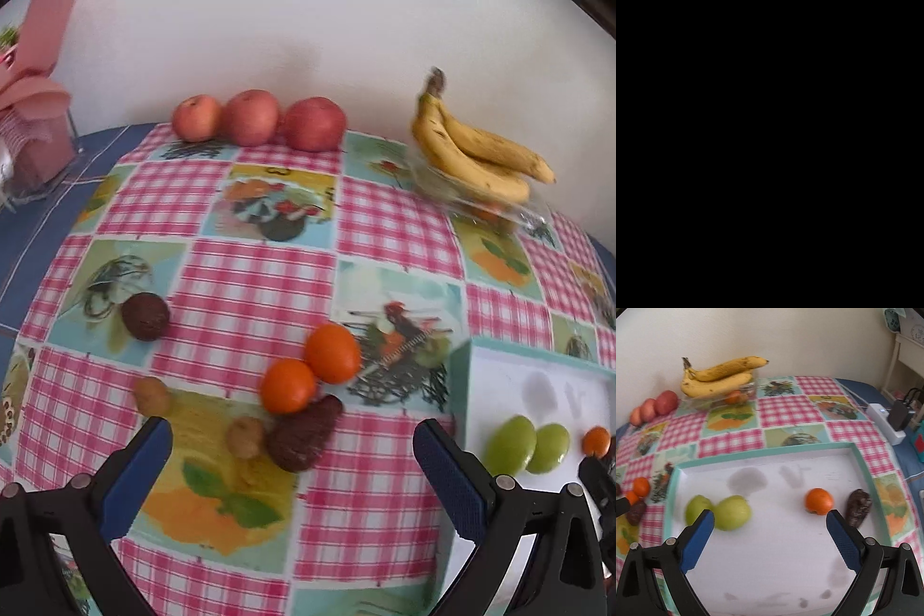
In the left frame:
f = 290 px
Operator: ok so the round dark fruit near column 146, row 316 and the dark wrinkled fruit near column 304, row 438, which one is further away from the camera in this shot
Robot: The round dark fruit
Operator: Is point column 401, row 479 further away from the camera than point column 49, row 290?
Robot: No
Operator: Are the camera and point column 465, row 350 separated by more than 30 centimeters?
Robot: No
